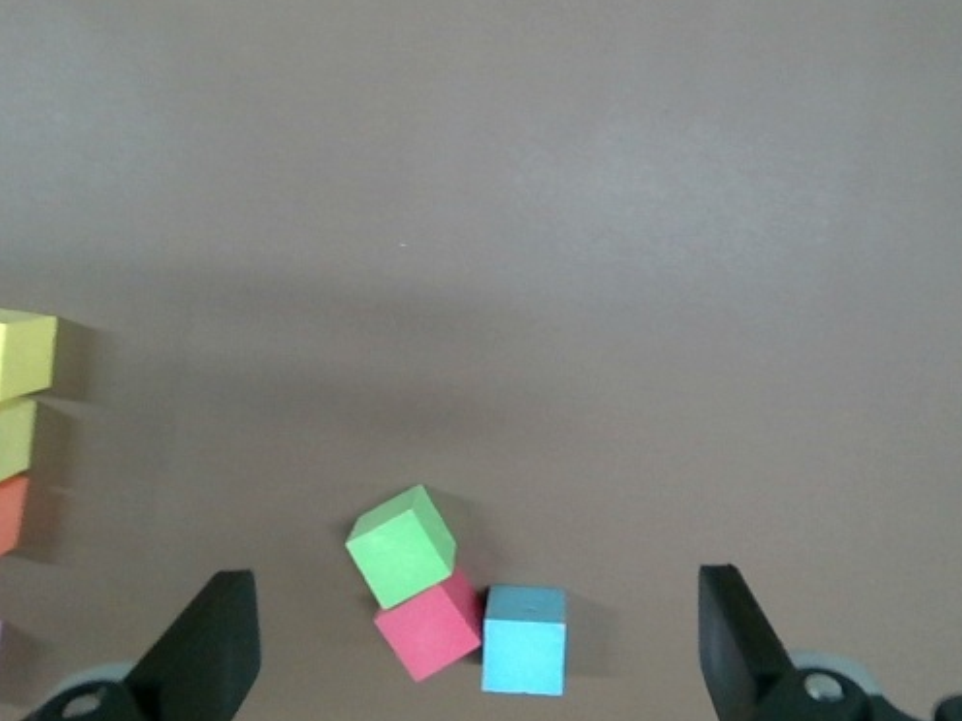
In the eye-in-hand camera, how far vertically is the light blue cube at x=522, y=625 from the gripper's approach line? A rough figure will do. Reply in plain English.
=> Looks like 233 mm down.
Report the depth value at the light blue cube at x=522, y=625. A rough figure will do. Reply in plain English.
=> The depth is 572 mm.
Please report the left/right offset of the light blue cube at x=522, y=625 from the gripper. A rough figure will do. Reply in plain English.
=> 9 mm right, roughly.
